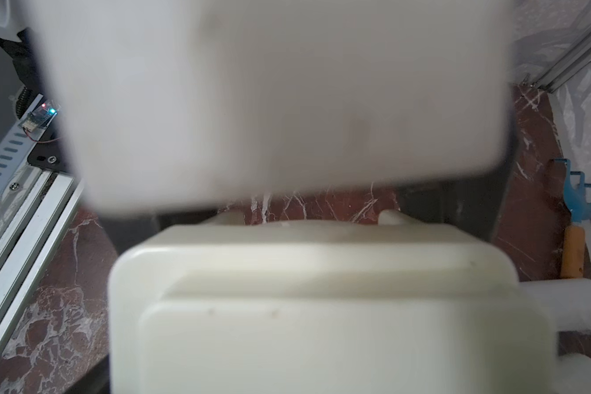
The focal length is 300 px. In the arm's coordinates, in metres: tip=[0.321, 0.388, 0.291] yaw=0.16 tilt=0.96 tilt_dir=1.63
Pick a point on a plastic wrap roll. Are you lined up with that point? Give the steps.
Plastic wrap roll: at (578, 303)
Going straight down, the gripper lands at: (272, 339)
Offset right in the picture ≈ 0.358 m
Offset up in the picture ≈ 0.036 m
Picture right, in the arm's axes = (cos(yaw), sin(yaw)) = (cos(0.16), sin(0.16)) = (0.987, 0.159)
Picture up, in the arm's axes = (-sin(yaw), cos(yaw)) = (-0.159, 0.987)
Move = offset right × picture right + offset up × picture up = 0.358 × (0.987, 0.159) + 0.036 × (-0.159, 0.987) = (0.348, 0.092) m
New position = tip + move = (0.321, 0.388) + (0.348, 0.092) = (0.669, 0.480) m
Distance to move = √(0.348² + 0.092²) = 0.360 m
Lined up (within 0.02 m)? 0.360 ≥ 0.02, so no
